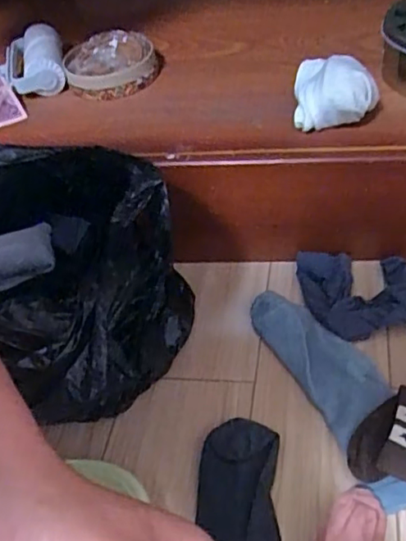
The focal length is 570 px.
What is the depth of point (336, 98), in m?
0.519
